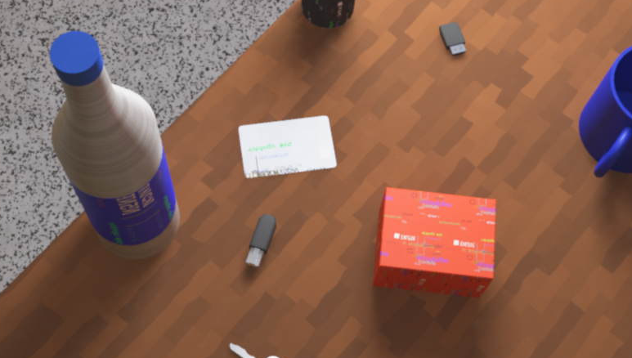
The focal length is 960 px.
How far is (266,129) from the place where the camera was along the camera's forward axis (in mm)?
906

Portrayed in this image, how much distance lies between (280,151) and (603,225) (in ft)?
1.011

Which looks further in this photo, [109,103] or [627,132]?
[627,132]

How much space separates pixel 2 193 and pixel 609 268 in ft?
4.361

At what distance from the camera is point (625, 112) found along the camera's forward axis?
32.47 inches

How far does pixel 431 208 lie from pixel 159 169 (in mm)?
238

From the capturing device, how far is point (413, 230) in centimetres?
81.0

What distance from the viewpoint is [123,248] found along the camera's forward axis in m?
0.826

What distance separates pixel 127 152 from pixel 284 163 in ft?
0.799

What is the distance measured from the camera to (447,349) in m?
0.834

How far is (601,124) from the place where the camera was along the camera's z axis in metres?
0.868

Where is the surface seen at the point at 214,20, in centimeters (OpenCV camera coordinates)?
(-21.6, -33.7, 203.4)

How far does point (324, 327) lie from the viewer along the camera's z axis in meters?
0.836

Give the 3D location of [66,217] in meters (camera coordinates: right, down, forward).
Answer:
(-0.483, 0.074, 1.851)

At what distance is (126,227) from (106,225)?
0.052 ft

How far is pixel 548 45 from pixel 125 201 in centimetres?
46.8

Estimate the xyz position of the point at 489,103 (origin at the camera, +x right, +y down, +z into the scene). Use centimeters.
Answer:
(16.9, -7.4, 92.8)

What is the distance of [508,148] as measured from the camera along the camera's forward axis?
0.911m

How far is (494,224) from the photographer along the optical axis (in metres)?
0.815
